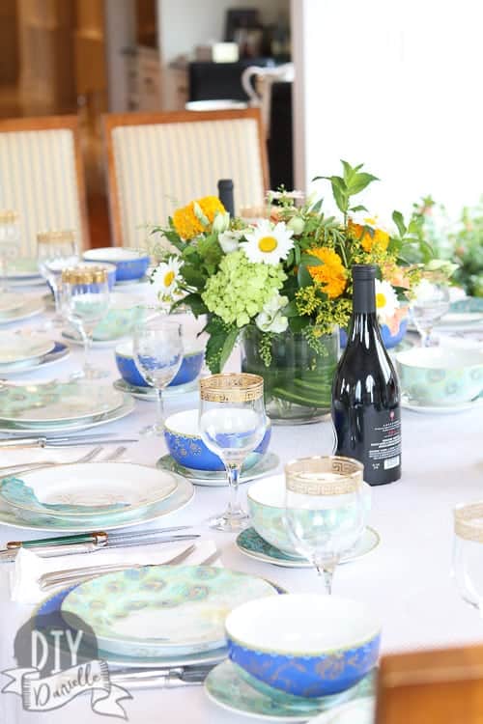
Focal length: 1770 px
The stacked plate seen at (156, 612) lies at a distance from the dark wine bottle seen at (367, 390) of about 0.51 m.
The dinner knife seen at (96, 539) measures 0.02 m across.
Comparing the flower arrangement with the clear drinking glass seen at (232, 432) by longest dimension, the larger is the flower arrangement.
